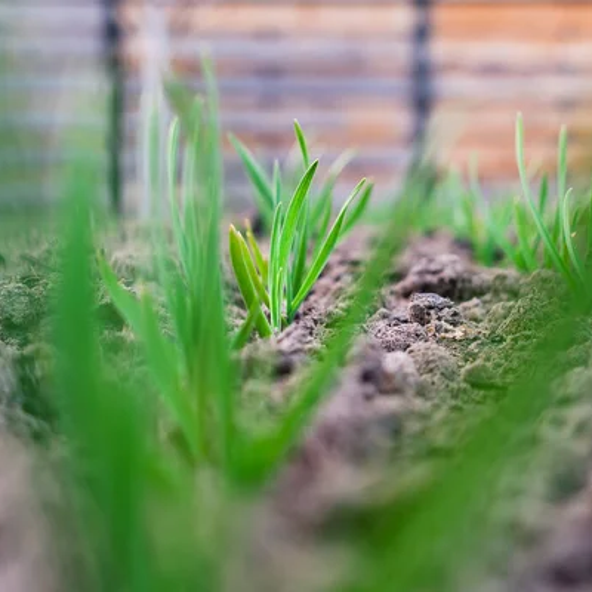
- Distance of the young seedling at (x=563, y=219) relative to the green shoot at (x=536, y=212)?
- 1.1 inches
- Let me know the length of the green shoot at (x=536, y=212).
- 3.8 inches
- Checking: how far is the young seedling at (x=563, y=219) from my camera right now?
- 27.9 inches
